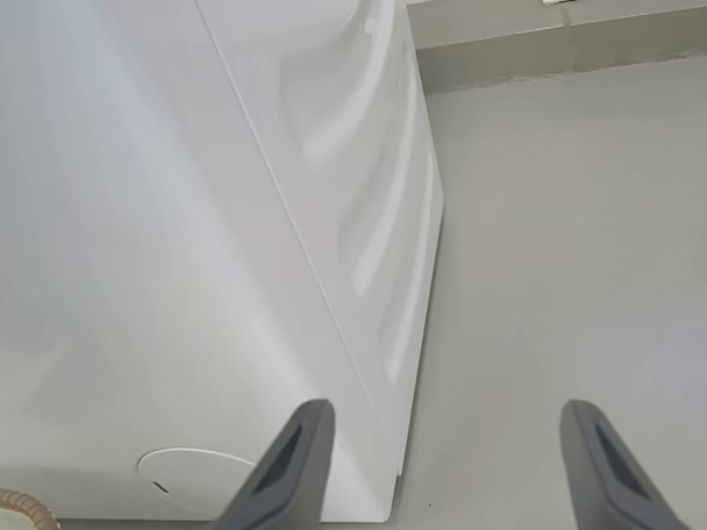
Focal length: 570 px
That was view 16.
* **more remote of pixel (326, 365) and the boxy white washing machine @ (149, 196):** Pixel (326, 365).
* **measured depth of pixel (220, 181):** 9 inches.
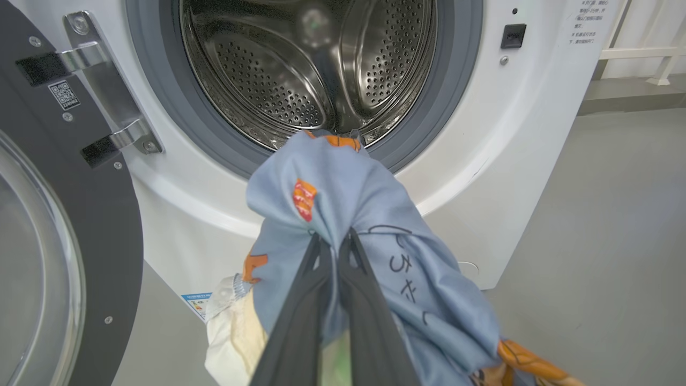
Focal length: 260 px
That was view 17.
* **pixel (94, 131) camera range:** 9 inches.
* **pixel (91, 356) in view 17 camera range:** 8 inches.
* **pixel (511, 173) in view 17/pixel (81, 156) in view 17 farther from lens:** Pixel (511, 173) in view 17.
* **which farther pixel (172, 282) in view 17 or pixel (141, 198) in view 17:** Pixel (172, 282) in view 17.
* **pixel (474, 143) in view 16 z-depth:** 32 inches.
